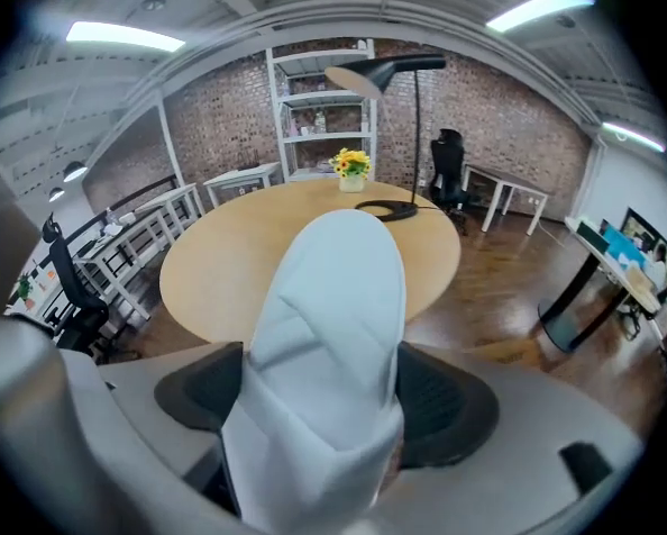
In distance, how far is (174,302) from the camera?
27.4 centimetres

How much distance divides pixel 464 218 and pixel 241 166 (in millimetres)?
3167

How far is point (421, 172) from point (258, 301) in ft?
9.04

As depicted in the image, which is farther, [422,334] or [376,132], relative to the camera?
[376,132]

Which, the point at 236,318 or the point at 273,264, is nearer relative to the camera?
the point at 236,318

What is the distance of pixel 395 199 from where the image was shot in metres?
0.64

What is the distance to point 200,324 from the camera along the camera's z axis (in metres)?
0.24

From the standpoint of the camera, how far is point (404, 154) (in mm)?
2012

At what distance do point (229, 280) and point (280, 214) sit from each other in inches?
13.34

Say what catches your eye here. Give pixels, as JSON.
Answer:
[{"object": "white slipper", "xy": [330, 350]}]

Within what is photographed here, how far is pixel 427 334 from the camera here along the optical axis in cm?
98.0

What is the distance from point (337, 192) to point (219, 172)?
265.3cm

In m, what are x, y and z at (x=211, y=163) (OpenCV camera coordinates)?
(-1.952, -1.686, 2.087)

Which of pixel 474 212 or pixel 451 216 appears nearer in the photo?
pixel 451 216

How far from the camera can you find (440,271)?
0.32 m

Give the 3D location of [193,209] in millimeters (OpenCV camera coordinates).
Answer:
(-2661, -1105, 2549)

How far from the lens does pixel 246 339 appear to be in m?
0.23

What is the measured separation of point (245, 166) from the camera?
1737 mm
